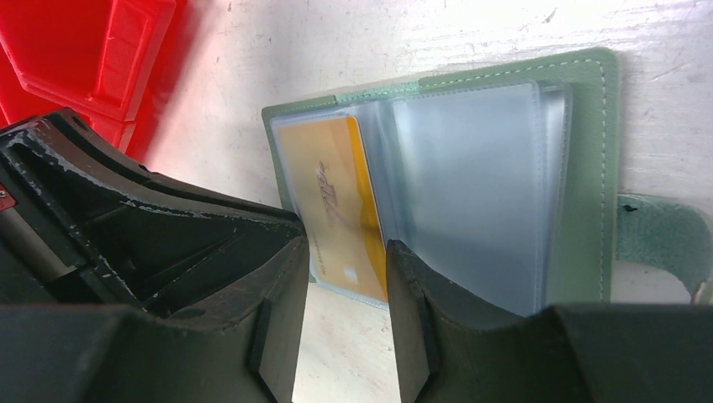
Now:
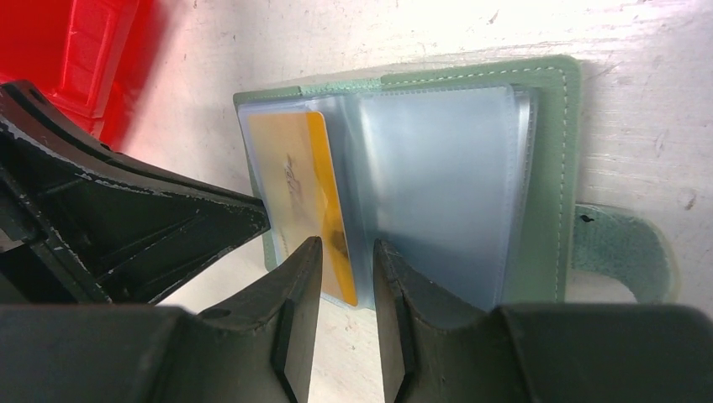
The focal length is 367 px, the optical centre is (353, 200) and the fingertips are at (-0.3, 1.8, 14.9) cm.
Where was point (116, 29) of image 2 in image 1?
[152, 34]
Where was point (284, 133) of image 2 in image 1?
[317, 139]
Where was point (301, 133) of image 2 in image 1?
[334, 138]
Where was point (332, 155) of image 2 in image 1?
[367, 160]
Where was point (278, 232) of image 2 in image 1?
[313, 241]
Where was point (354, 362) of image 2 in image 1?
[389, 363]
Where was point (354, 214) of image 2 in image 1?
[390, 219]
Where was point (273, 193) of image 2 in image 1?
[306, 201]
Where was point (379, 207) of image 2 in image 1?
[415, 210]
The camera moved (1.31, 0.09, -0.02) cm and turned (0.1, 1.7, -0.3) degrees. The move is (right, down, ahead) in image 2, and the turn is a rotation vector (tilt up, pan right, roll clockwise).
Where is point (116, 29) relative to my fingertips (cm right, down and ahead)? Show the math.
In image 1: (152, 34)
Lens distortion: small
Without the rotation = (152, 34) rotated by (-0.1, -1.7, 0.3) degrees = (139, 31)
Disparity in x = 139 - 116 = 23 px
Pixels from centre = 139 - 353 = -214 px
Depth = (focal length * move right - pixels from centre * move ahead) / disparity = (367 * 1.31 - (-214) * (-0.02)) / 23 = (480.77 - 4.28) / 23 = 476.49 / 23 = 20.7 cm
Right of the camera: about -13.6 cm
Down from the camera: about -9.8 cm
From the fingertips = (right, down, depth) - fingertips = (-13.6, -9.8, 20.7) - (-0.3, 1.8, 14.9) = (-13.3, -11.6, 5.8) cm
If I closed now, would that point be between the fingertips? no
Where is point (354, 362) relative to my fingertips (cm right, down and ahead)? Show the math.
In image 1: (389, 363)
Lens distortion: small
Without the rotation = (389, 363) rotated by (-0.1, -1.7, 0.3) degrees = (377, 364)
Disparity in x = 377 - 354 = 23 px
Pixels from centre = 377 - 353 = 24 px
Depth = (focal length * move right - pixels from centre * move ahead) / disparity = (367 * 1.31 - 24 * (-0.02)) / 23 = (480.77 - (-0.48)) / 23 = 481.25 / 23 = 20.9 cm
Right of the camera = (x - centre x) * depth / focal length = (354 - 353) * 20.9 / 367 = 0.1 cm
Down from the camera = (y - centre y) * depth / focal length = (362 - 200) * 20.9 / 367 = 9.2 cm
From the fingertips = (right, down, depth) - fingertips = (0.1, 9.2, 20.9) - (-0.3, 1.8, 14.9) = (0.4, 7.4, 6.0) cm
If I closed now, would that point be between the fingertips? no
